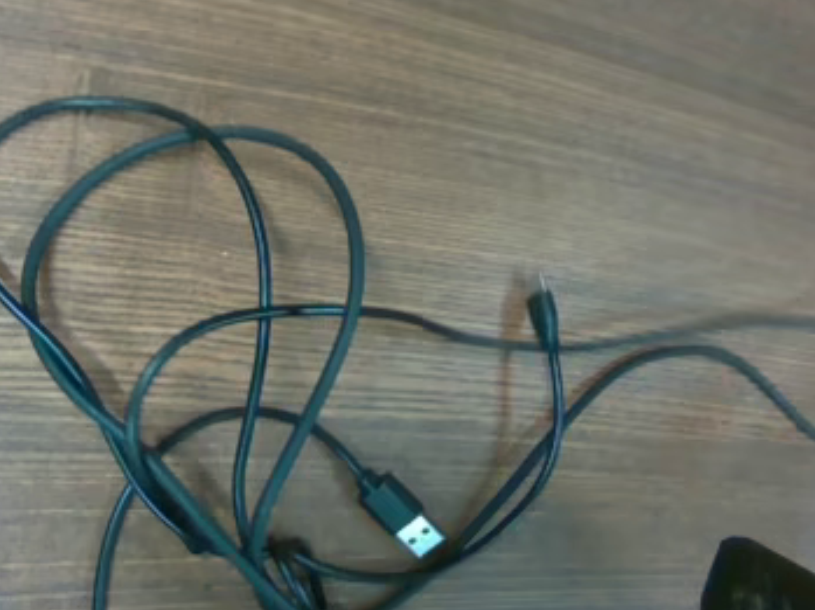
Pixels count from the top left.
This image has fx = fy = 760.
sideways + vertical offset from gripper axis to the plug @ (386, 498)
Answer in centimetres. 1.3 centimetres to the right and 9.7 centimetres down
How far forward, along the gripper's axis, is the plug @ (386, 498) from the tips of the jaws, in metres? 0.127 metres
